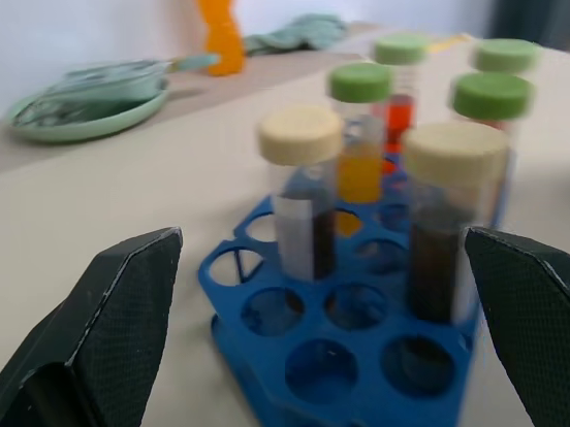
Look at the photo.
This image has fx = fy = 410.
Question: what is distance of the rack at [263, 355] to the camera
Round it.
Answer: The rack at [263, 355] has a depth from the camera of 15 centimetres.

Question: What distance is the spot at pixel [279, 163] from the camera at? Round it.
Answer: By my estimate, the spot at pixel [279, 163] is 16 centimetres from the camera.

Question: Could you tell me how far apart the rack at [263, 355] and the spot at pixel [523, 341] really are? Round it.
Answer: In the real scene, the rack at [263, 355] and the spot at pixel [523, 341] are separated by 10 centimetres, point to point.

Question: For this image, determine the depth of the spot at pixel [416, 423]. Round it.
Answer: From the viewpoint of this photo, the spot at pixel [416, 423] is 13 centimetres away.

